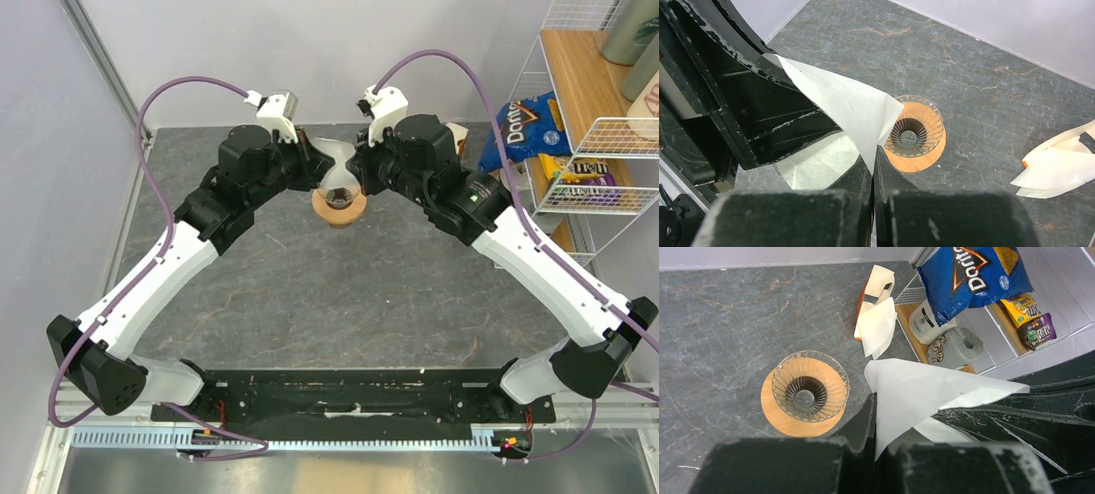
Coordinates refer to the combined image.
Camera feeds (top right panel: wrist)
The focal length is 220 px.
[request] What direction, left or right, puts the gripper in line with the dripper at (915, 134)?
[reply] right
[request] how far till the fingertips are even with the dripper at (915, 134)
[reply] 14.6 centimetres
